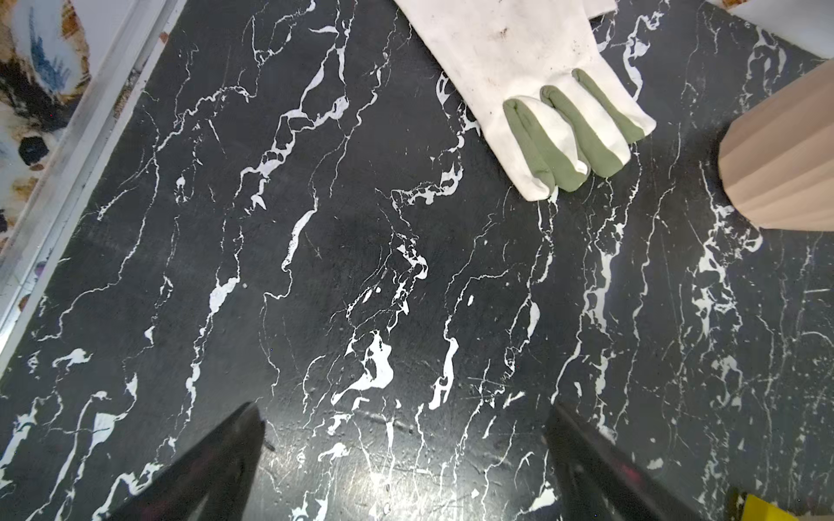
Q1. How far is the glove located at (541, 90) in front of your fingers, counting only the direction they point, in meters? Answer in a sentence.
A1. The gripper's remaining advance to be level with the glove located at (541, 90) is 0.222 m.

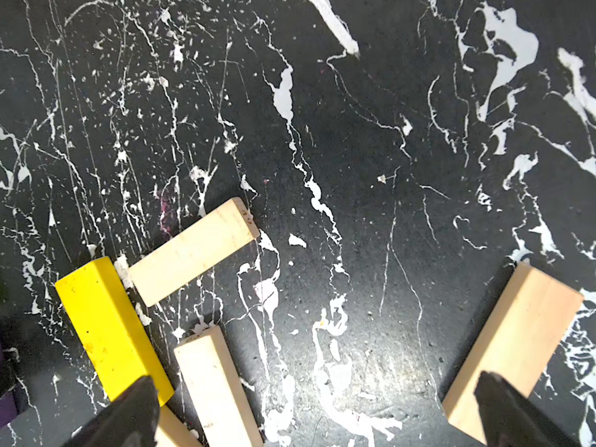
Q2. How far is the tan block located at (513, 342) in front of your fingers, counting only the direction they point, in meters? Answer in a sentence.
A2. The gripper's remaining advance to be level with the tan block located at (513, 342) is 0.065 m.

